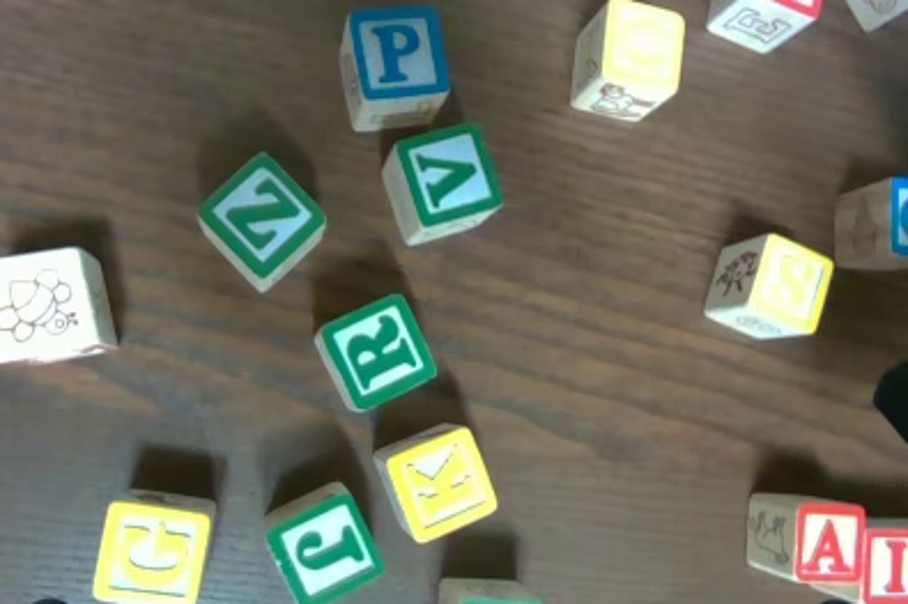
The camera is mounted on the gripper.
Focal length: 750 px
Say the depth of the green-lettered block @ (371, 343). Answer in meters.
I'd estimate 0.240 m.
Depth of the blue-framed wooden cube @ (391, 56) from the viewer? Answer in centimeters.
Looks like 24.3 cm.
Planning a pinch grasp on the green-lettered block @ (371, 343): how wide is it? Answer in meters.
I'd estimate 0.032 m.
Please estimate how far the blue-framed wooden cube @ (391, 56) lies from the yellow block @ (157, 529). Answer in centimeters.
Straight line: 16.7 cm.
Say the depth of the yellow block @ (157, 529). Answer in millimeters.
224 mm or so.
